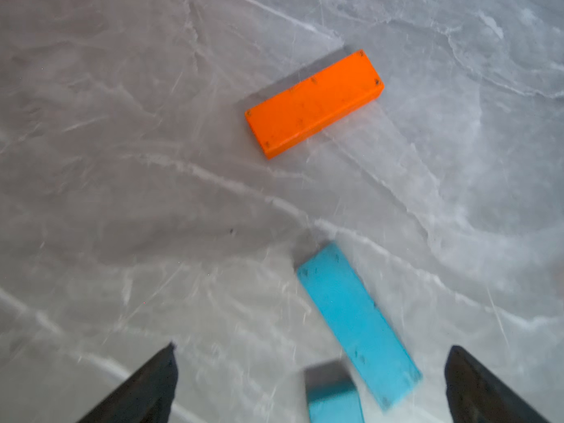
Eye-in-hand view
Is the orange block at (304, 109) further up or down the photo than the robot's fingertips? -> Up.
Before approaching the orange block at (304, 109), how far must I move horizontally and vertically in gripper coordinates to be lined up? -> 6 millimetres left and 62 millimetres up.
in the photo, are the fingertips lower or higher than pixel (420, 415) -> Higher.
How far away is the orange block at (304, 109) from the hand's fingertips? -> 134 millimetres.
